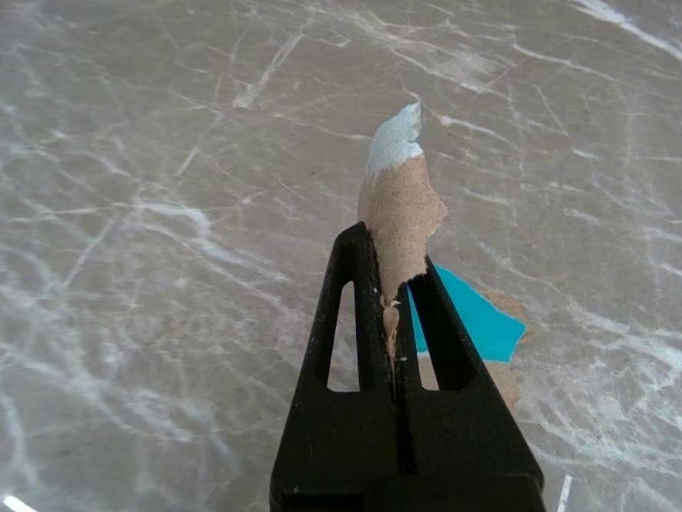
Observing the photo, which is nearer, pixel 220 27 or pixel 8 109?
pixel 8 109

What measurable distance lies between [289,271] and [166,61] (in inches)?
6.42

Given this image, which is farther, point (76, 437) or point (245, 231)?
point (245, 231)

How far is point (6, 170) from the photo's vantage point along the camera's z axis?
215mm

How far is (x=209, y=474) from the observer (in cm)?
14.4

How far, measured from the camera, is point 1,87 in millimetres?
250

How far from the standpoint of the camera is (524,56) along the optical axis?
0.308 m

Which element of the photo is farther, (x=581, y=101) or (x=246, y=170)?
(x=581, y=101)

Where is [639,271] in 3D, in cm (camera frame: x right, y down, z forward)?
(12.2, 0.6, 20.5)

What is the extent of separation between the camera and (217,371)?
0.164 m

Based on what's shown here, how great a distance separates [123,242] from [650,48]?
342 millimetres

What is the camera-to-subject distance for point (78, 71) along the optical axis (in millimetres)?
264

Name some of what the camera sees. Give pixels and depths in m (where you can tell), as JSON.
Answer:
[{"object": "tan paper scrap", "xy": [400, 199]}, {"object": "counter", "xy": [70, 207], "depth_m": 0.204}]

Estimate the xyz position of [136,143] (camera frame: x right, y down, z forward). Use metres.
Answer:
(-0.097, -0.053, 0.232)

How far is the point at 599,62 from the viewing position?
0.310 meters

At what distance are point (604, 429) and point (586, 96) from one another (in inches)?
7.87

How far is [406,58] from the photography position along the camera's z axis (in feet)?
0.972

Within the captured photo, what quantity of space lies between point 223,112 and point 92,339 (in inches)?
5.25
